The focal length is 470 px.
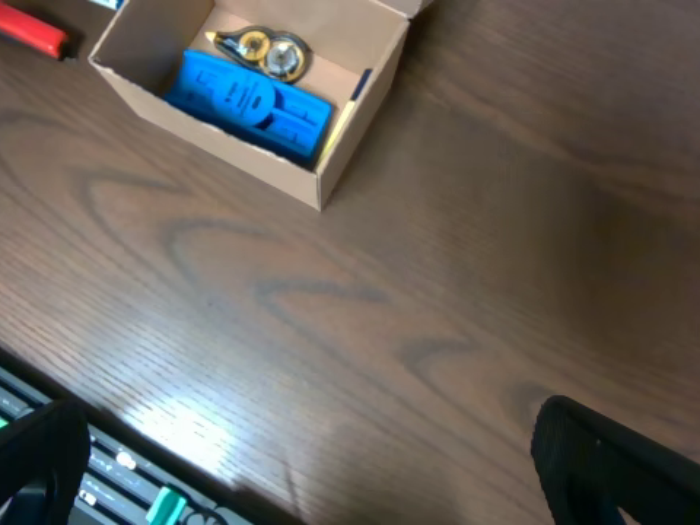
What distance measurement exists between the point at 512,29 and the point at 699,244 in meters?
0.250

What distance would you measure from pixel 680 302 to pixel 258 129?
1.269 feet

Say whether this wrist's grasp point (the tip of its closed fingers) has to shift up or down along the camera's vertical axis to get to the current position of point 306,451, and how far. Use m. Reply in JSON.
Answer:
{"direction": "down", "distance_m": 0.122}

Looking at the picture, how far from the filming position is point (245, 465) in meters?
0.387

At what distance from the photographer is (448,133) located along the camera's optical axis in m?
0.434

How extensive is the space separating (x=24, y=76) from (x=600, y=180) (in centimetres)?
53.9

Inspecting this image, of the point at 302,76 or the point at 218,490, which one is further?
the point at 302,76

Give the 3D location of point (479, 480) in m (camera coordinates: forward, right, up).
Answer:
(0.396, 0.104, -0.178)

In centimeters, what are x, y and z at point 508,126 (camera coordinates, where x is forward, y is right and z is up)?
(43.8, 14.1, 12.3)

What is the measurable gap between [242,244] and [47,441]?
0.339 m

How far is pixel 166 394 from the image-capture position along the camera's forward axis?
1.281 feet

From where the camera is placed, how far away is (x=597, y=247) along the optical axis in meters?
0.428

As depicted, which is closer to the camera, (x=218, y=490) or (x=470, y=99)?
(x=218, y=490)

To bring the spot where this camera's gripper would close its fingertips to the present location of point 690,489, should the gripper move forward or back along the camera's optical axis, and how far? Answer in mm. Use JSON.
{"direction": "back", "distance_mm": 31}

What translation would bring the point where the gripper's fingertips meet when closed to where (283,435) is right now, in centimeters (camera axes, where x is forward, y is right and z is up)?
(29.7, -4.7, -11.0)

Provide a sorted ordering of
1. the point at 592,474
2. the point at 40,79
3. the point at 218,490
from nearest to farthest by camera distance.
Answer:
the point at 592,474 < the point at 218,490 < the point at 40,79

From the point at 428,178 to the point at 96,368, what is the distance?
334mm

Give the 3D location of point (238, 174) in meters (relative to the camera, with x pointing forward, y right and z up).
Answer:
(0.418, -0.101, 0.079)

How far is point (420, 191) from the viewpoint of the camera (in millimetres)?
426

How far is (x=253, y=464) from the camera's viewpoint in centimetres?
38.7

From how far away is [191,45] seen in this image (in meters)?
0.431

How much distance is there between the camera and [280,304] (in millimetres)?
406

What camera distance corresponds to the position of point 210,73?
410 mm

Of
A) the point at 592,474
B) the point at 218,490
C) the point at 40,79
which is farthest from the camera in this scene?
the point at 40,79

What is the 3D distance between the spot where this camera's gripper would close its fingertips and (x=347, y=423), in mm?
318

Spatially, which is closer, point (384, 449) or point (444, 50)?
point (384, 449)

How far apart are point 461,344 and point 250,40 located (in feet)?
1.080
